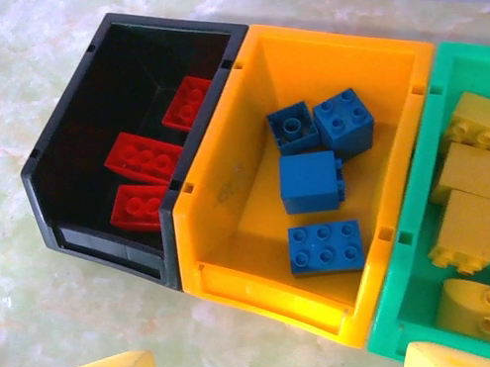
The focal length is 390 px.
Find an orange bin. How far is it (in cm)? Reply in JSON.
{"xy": [220, 204], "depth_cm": 25.5}
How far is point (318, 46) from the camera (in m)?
0.247
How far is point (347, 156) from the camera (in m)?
0.288
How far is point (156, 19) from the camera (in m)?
0.280
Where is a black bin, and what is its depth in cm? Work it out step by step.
Location: (51, 154)
Edges: (92, 260), (156, 18)
Size in the image = sqrt((156 - 92)^2 + (260 - 18)^2) = 250 px
Real size: about 18.3 cm
Depth = focal length * real size / size in the image = 390 * 18.3 / 250 = 28.5 cm
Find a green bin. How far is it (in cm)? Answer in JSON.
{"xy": [418, 224], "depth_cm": 19.2}
